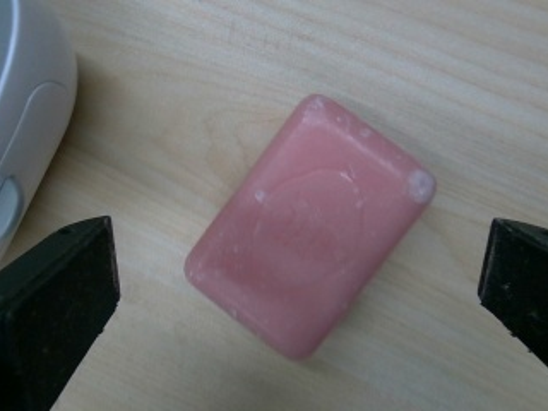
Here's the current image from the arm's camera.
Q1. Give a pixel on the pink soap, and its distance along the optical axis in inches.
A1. x=312, y=225, 4.7 in

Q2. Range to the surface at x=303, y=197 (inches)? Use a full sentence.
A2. In this image, the depth of the surface at x=303, y=197 is roughly 4.7 in.

